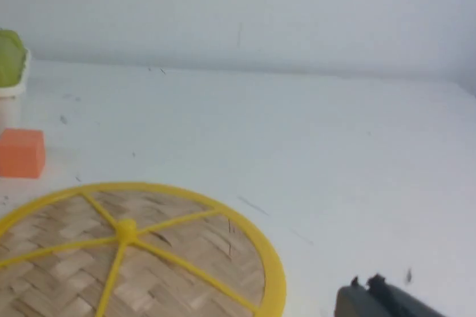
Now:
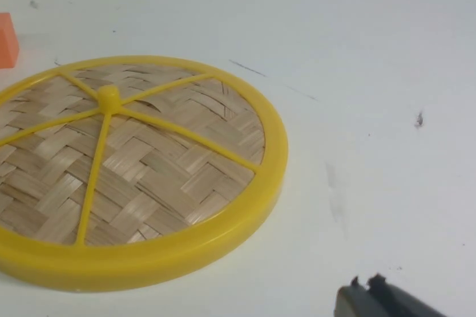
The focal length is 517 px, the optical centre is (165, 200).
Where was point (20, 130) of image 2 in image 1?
[39, 248]
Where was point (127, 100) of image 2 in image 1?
[142, 230]
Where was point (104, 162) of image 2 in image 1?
[115, 290]
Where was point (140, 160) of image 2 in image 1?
[148, 291]
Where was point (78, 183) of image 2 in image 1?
[88, 307]
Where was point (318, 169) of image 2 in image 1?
[313, 314]
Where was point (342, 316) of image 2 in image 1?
on the gripper
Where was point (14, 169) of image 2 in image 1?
[29, 286]
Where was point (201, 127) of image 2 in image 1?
[207, 264]
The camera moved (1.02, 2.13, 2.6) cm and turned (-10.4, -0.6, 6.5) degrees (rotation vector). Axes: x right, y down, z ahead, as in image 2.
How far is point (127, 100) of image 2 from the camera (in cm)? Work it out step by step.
Match in image 1: (142, 230)
Lens distortion: small
Without the rotation = (142, 230) rotated by (10.4, 0.6, -6.5) degrees = (146, 138)
Parallax in y = 138 − 100 = 38 px
Pixels from centre = 138 − 200 = -62 px
Depth = (focal length × move down − pixels from centre × move ahead) ÷ parallax = (517 × 2.13 − (-62) × 2.6) ÷ 38 = (1101.21 − (-161.2)) ÷ 38 = 1262.41 ÷ 38 = 33.2 cm
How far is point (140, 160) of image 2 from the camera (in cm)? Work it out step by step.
Match in image 1: (148, 291)
Lens distortion: small
Without the rotation = (148, 291) rotated by (10.4, 0.6, -6.5) degrees = (159, 197)
Parallax in y = 197 − 160 = 37 px
Pixels from centre = 197 − 200 = -3 px
Depth = (focal length × move down − pixels from centre × move ahead) ÷ parallax = (517 × 2.13 − (-3) × 2.6) ÷ 37 = (1101.21 − (-7.8)) ÷ 37 = 1109.01 ÷ 37 = 30.0 cm
